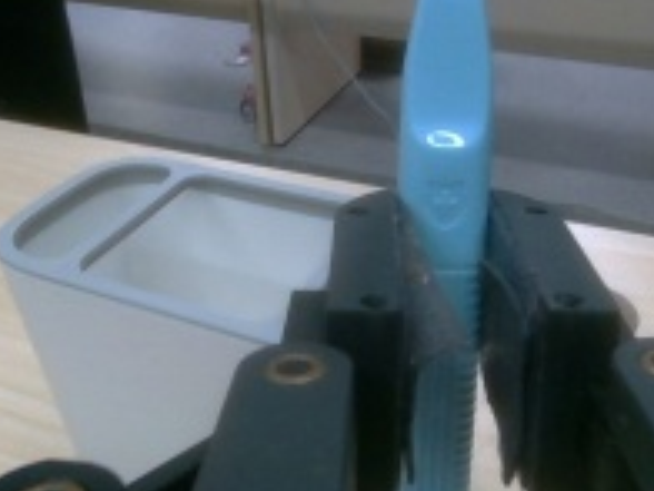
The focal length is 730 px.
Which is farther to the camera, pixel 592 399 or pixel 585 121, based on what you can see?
pixel 585 121

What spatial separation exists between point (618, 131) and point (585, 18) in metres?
0.646

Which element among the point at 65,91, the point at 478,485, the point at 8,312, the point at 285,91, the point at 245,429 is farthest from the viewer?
the point at 285,91

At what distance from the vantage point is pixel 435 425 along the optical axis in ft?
0.321

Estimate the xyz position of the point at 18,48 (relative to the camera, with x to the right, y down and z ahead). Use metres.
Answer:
(-0.574, -0.369, 1.369)

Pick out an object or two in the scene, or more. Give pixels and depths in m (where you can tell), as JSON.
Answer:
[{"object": "holder", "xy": [148, 288]}, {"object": "toothbrush handle", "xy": [445, 138], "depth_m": 0.092}]

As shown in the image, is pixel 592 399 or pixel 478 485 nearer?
pixel 592 399

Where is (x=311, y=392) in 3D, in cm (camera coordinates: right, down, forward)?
(-0.1, 1.3, 6.8)

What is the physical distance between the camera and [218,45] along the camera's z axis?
2585mm

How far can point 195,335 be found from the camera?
0.215 m

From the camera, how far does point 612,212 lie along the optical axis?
1.650 metres

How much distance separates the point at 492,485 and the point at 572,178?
1.602 m

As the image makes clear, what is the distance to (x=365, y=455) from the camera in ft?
0.263

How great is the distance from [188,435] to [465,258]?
18.3 centimetres

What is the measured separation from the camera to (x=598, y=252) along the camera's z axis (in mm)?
419

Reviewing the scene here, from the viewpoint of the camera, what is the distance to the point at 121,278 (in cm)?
27.7

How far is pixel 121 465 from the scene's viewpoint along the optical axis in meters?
0.290
